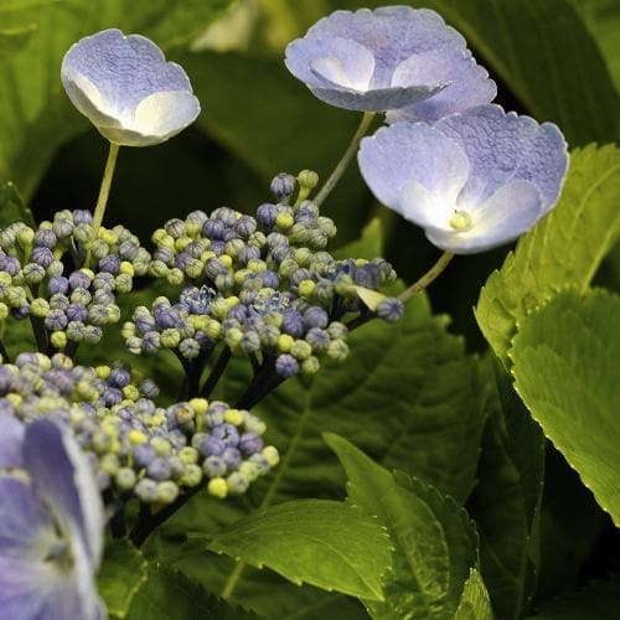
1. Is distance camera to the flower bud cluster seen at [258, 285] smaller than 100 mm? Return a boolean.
False
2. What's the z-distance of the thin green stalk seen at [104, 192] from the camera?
Approximately 29.0 cm
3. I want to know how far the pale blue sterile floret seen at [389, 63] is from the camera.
Approximately 30.6 cm
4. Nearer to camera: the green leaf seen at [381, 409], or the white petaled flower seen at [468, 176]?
The white petaled flower
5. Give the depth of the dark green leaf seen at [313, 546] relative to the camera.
Approximately 26.7 cm
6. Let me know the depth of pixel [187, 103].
Approximately 29.2 cm
